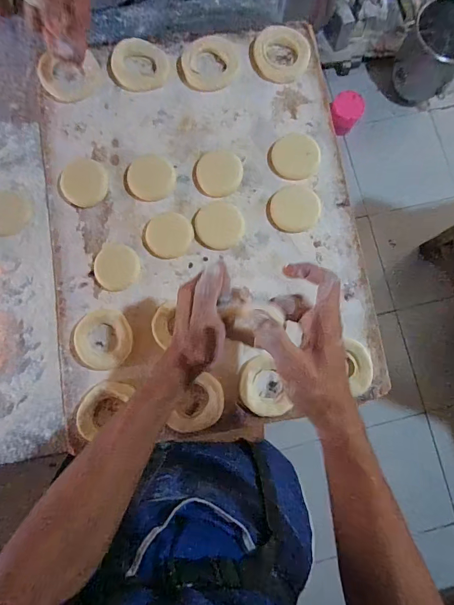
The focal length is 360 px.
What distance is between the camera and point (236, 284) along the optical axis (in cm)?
48.4

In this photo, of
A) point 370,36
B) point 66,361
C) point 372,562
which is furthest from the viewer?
point 370,36

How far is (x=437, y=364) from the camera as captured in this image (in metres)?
1.33

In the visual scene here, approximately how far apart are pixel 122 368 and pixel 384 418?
1303 millimetres

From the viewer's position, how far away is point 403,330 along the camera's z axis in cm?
139.3

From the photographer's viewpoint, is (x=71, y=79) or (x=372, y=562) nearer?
(x=372, y=562)

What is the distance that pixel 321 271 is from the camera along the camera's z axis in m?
0.32

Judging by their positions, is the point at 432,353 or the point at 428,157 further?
the point at 428,157

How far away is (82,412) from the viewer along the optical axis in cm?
44.3

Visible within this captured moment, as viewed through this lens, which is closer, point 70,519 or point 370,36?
point 70,519

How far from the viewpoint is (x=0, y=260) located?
49.3 cm

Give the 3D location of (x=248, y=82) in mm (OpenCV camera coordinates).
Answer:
(32, -325, 537)

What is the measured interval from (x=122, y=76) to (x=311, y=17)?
1358 millimetres

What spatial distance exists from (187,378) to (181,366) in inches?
0.59

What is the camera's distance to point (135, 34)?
1.812 ft

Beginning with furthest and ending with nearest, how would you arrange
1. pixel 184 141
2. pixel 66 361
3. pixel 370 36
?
pixel 370 36, pixel 184 141, pixel 66 361

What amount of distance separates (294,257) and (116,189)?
0.867 feet

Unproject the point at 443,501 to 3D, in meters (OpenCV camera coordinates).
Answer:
(0.782, 0.722, 1.313)

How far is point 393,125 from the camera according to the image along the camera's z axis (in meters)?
1.64

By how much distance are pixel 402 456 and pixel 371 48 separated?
1.71 meters

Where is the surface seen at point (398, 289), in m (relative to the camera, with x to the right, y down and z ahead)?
(0.663, -0.050, 1.403)

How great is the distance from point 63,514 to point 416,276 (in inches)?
53.97

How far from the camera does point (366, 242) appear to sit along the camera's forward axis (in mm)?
1453
